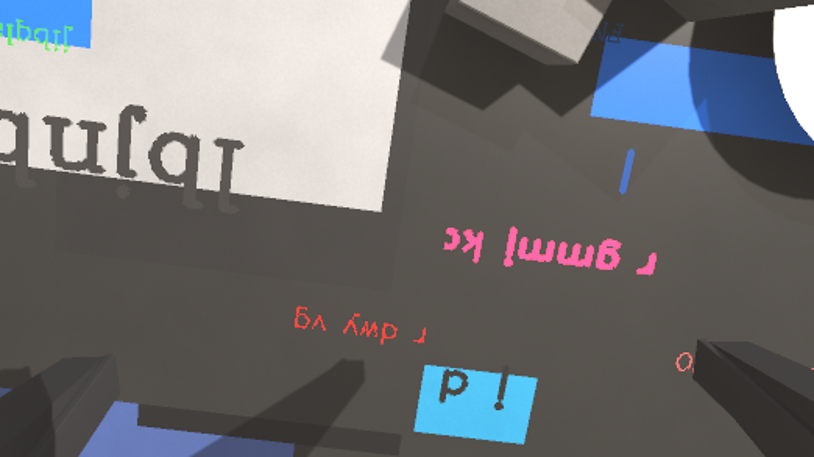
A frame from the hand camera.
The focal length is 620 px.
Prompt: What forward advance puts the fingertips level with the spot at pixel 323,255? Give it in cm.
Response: About 10.4 centimetres

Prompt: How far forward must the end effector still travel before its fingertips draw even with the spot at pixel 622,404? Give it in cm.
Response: About 10.0 centimetres

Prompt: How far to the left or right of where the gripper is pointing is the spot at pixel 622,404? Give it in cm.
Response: 9.0 centimetres to the right

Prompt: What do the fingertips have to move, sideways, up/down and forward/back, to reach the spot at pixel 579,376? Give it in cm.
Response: 7.3 centimetres to the right / 6.1 centimetres down / 10.1 centimetres forward

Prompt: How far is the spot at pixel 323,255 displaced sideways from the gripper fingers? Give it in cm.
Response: 2.0 centimetres to the left

